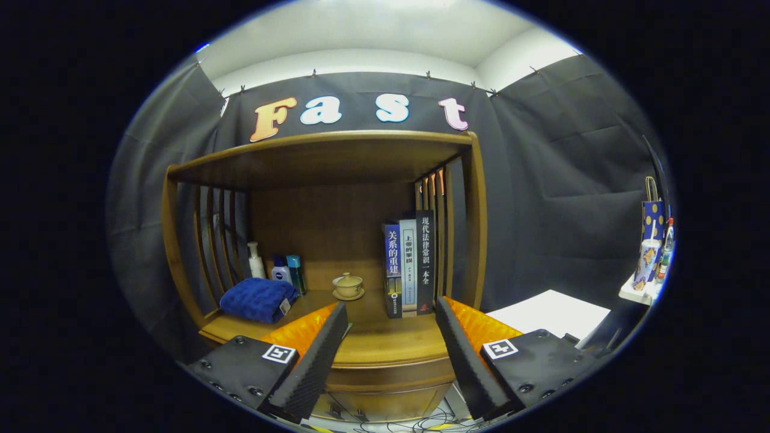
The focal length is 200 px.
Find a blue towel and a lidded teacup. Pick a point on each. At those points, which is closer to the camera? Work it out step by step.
Blue towel: at (257, 299), depth: about 37.3 cm
Lidded teacup: at (348, 285), depth: about 49.4 cm
Compare the depths: 37.3 < 49.4
Answer: blue towel
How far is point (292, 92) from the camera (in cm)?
71.3
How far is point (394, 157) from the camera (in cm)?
32.2
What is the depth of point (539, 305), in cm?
57.6
